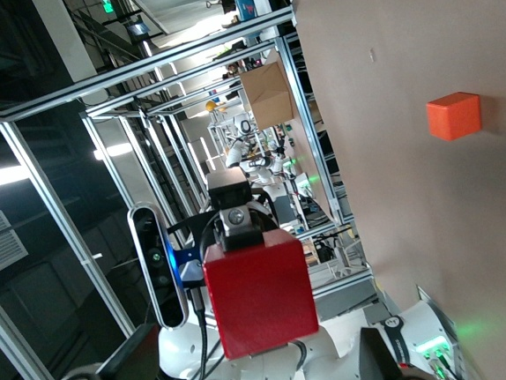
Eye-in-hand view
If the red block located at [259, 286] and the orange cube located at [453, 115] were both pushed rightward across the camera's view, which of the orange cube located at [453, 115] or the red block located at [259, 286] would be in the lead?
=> the orange cube
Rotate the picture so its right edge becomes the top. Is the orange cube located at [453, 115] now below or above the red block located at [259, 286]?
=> above
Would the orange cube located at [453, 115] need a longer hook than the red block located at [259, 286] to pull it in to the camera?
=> yes
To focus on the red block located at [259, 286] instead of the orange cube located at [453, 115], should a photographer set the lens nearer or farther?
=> nearer
